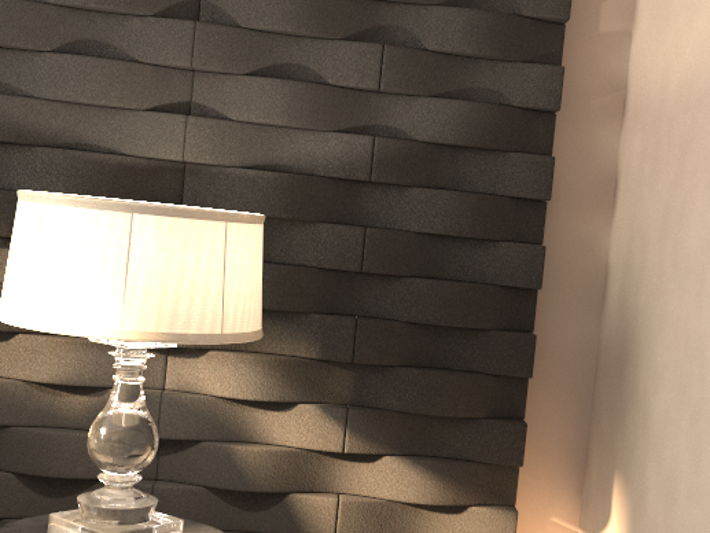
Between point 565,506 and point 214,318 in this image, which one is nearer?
point 214,318

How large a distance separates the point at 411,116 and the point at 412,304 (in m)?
0.41

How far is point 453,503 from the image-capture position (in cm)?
268

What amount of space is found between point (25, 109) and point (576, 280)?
1.25 metres

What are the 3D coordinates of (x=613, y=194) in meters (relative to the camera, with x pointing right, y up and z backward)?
(0.59, 0.17, -2.74)

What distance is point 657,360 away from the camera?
2.20 metres

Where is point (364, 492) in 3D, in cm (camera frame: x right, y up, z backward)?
(2, -50, -270)

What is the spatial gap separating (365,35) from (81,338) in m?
0.90

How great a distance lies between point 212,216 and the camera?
210 cm

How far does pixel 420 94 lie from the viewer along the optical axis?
2.65m

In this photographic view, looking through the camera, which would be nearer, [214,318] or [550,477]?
[214,318]

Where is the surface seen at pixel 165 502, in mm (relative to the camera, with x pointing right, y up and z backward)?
(-404, -508, -2668)

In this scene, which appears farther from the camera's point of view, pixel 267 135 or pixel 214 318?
pixel 267 135

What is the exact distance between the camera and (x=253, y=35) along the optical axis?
2646 mm

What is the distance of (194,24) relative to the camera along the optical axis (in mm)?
2620

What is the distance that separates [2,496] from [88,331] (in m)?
0.80

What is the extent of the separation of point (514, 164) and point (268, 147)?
0.54 metres

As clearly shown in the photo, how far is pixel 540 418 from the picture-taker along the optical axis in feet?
9.05

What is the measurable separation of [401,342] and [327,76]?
0.60 m

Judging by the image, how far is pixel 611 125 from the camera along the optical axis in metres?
2.73

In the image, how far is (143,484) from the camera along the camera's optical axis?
2.67 metres
